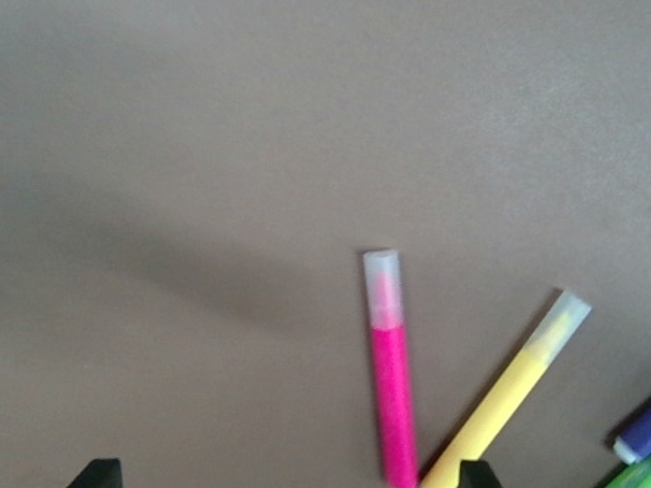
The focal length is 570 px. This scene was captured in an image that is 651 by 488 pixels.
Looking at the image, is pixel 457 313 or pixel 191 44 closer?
pixel 191 44

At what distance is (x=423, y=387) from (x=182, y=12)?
0.668ft

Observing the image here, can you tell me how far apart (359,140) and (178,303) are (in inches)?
4.50

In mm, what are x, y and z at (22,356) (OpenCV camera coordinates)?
(-150, 56, 278)

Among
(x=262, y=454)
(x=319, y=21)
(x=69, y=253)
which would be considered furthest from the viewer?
(x=262, y=454)

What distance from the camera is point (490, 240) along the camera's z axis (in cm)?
26.4

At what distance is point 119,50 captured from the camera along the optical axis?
0.807ft

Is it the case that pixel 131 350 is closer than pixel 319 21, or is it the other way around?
pixel 319 21

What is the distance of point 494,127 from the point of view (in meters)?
0.252

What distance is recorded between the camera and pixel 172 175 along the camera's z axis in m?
0.258

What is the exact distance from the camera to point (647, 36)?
0.798 ft

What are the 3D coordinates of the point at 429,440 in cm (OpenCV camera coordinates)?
(5.4, 10.2, 28.9)

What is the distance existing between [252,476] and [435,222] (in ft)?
0.535

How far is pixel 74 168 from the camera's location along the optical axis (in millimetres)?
257

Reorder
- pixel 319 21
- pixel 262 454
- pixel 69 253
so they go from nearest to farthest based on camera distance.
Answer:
pixel 319 21
pixel 69 253
pixel 262 454

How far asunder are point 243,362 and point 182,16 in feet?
0.518

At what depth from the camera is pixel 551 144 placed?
254 millimetres

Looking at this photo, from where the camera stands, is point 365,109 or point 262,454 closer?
point 365,109

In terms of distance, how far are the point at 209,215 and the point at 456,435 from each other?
0.546 feet

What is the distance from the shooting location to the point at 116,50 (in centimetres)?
24.6

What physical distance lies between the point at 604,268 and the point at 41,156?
26.3 centimetres

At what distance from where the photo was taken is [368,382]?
0.281 m

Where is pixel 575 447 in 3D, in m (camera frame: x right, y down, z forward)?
(0.130, 0.106, 0.289)
